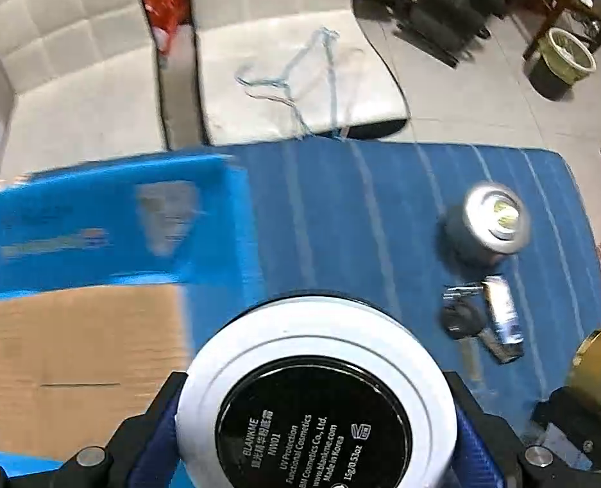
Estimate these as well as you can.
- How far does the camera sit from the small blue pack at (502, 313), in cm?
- 32 centimetres.
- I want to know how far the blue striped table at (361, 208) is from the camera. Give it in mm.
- 350 millimetres.
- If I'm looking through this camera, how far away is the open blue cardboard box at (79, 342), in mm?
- 294 millimetres.
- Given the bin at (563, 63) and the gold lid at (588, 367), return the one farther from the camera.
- The bin.
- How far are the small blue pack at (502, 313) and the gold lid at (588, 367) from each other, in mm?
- 211 millimetres.
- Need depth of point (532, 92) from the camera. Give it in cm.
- 141 centimetres.
